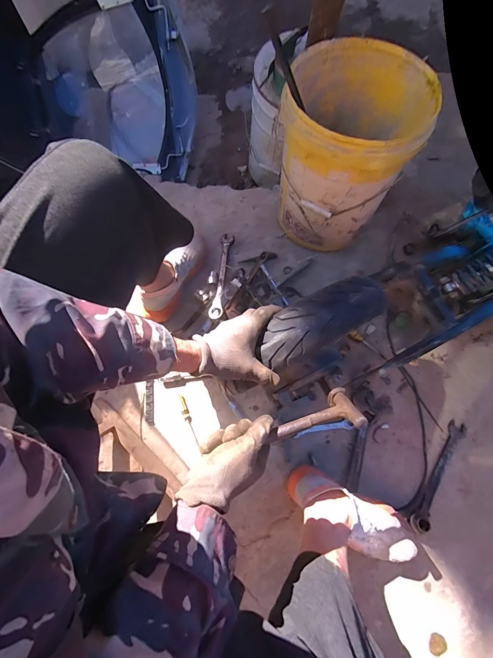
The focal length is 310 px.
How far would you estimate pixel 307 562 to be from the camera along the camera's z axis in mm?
475

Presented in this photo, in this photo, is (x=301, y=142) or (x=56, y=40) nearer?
(x=301, y=142)

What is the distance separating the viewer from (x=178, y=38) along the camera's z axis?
3.356 ft

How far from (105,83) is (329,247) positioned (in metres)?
0.827

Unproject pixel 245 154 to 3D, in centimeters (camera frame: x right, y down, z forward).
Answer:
(-0.3, -65.5, 117.3)

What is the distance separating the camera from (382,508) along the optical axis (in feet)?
2.141

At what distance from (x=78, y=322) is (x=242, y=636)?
39.3 centimetres

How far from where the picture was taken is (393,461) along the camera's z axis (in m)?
0.741

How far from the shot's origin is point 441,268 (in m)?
0.818

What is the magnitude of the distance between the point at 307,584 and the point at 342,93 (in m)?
0.965

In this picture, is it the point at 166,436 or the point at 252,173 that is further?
the point at 252,173

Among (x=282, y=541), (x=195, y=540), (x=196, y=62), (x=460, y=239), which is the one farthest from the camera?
(x=196, y=62)

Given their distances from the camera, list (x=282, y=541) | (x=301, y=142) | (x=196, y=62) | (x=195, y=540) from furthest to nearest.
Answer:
(x=196, y=62) → (x=282, y=541) → (x=301, y=142) → (x=195, y=540)

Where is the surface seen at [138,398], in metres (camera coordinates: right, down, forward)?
(-0.268, 0.173, 0.780)

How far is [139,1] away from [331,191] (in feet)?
3.005

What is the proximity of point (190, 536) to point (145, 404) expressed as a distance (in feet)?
1.594

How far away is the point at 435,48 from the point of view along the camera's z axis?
52.79 inches

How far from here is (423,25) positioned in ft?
4.379

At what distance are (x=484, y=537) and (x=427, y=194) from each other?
939 mm

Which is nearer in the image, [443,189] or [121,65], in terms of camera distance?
[121,65]

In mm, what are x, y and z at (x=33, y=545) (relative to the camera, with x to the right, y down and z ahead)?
(-126, 128, 185)

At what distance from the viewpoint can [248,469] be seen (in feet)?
1.244

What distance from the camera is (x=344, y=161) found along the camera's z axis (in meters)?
0.593
